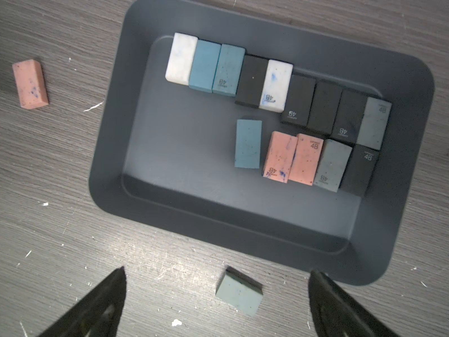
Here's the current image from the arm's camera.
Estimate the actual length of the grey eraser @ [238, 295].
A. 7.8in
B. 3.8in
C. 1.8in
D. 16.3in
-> C.
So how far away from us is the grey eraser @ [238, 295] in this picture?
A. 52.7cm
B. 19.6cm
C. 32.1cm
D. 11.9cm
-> B.
